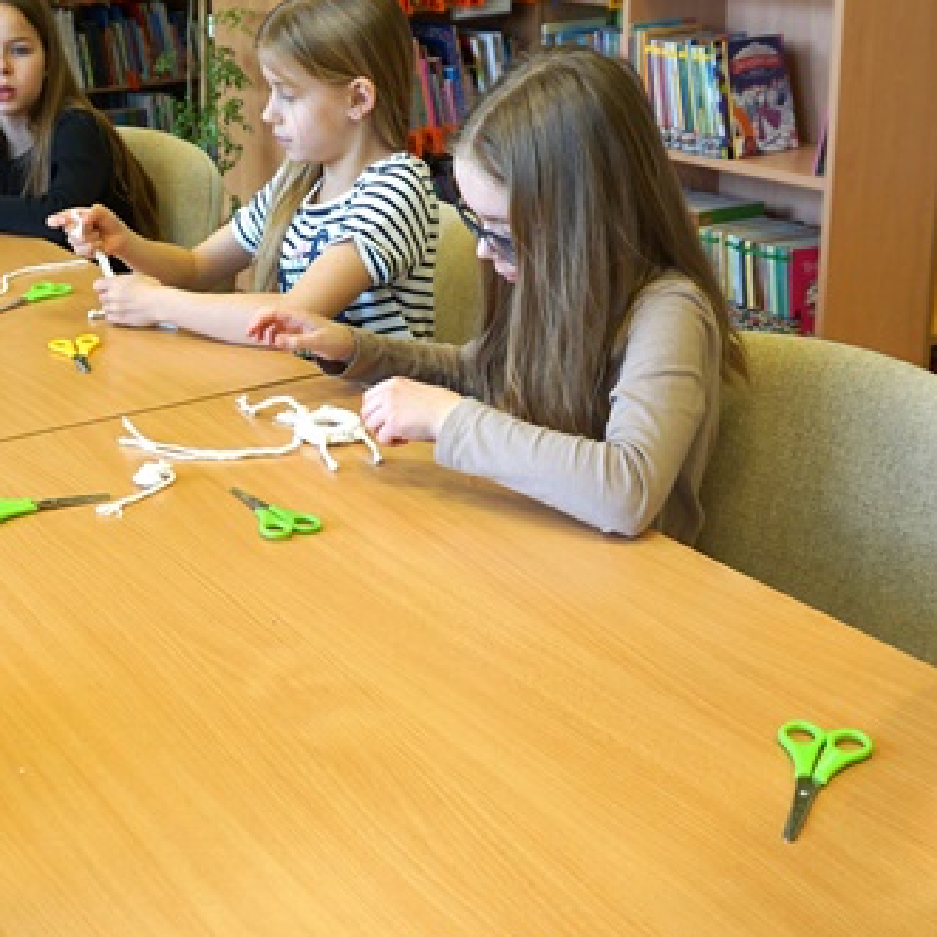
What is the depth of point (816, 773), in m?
1.141
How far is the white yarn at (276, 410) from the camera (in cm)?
183.0
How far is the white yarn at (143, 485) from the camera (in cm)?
172.9
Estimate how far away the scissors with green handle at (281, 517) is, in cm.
158.3
